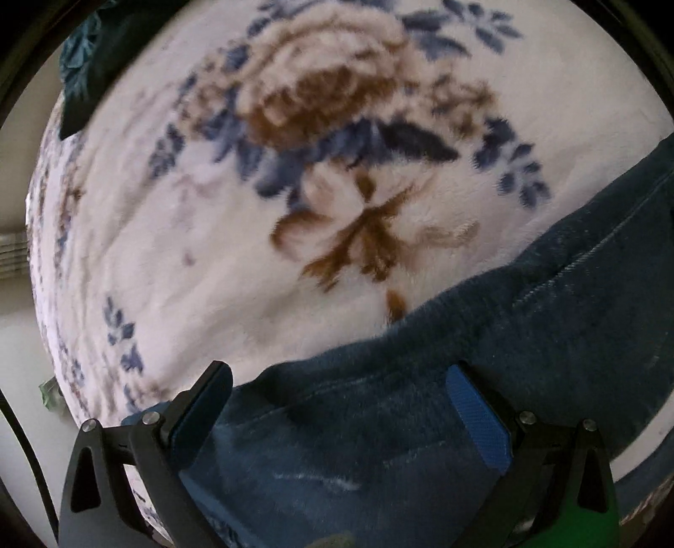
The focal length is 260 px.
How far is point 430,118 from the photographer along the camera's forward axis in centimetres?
10.4

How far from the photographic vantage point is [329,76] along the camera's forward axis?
0.376 feet

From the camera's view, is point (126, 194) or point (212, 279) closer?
point (212, 279)

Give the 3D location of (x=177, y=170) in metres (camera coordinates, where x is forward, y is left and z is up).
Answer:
(0.157, 0.126, 0.090)

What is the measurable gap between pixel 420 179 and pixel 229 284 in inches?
4.48

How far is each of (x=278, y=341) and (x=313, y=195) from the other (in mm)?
77

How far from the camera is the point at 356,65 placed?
0.109 meters

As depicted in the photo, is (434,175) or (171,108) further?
(171,108)

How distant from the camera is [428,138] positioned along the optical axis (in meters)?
0.106

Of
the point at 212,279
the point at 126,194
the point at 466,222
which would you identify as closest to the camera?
the point at 466,222

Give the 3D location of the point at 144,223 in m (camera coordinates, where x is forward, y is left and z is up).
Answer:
(0.165, 0.162, 0.053)

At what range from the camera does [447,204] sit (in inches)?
4.20

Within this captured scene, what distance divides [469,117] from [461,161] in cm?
2.8

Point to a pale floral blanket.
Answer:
(294, 219)

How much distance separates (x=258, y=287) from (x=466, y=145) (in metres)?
0.129

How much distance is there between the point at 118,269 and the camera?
0.544 ft

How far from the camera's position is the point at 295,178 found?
12.7 centimetres

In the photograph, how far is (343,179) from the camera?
0.120 metres
